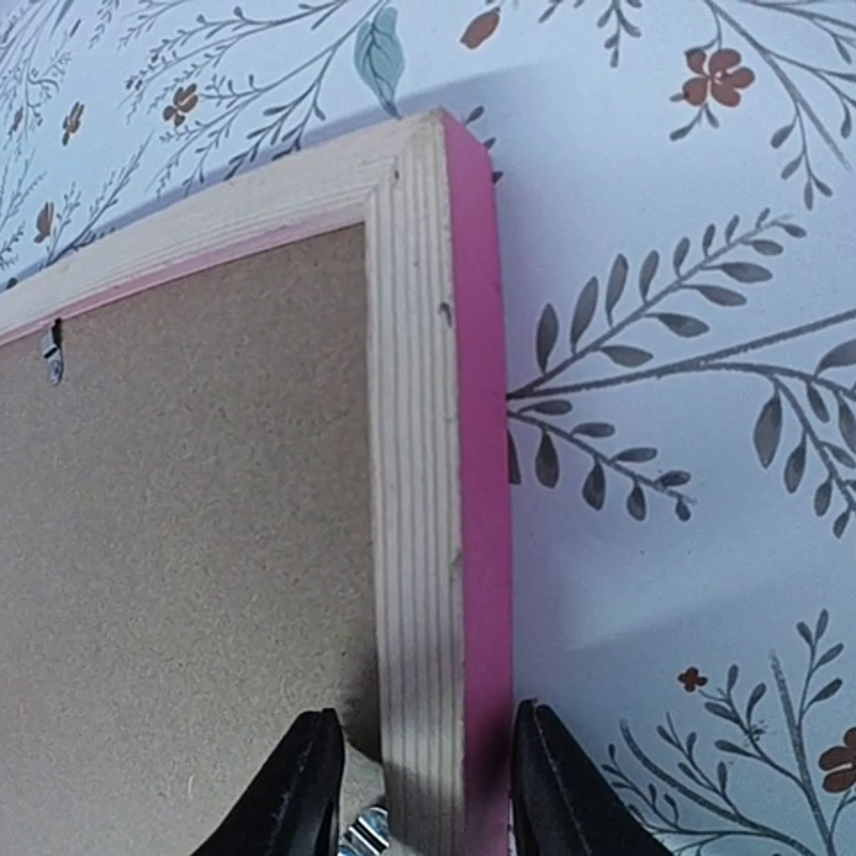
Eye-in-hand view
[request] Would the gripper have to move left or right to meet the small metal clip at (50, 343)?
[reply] Pretty sure it's left.
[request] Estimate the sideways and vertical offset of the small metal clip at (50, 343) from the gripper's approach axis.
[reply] It's 11.0 cm left and 4.2 cm up.
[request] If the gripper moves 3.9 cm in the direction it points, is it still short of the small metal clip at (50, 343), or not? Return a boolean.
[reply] true
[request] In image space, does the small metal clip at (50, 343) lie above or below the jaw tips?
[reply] The small metal clip at (50, 343) appears above the jaw tips in the photo.
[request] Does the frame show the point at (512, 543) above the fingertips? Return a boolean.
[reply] True.
